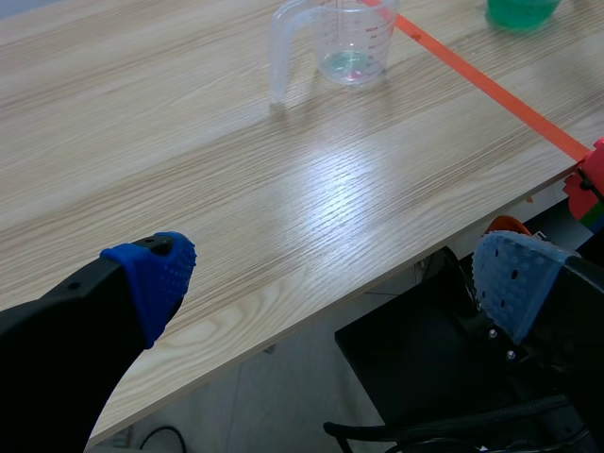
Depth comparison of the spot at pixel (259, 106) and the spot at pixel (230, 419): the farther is the spot at pixel (230, 419).
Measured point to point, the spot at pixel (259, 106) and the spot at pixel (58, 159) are 205 millimeters apart.
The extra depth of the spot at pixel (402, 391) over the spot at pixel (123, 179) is 111 millimeters.
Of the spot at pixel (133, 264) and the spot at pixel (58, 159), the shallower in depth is the spot at pixel (133, 264).
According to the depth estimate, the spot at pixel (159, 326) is 99 millimeters from the camera.
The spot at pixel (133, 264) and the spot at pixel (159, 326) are 22 millimeters apart.
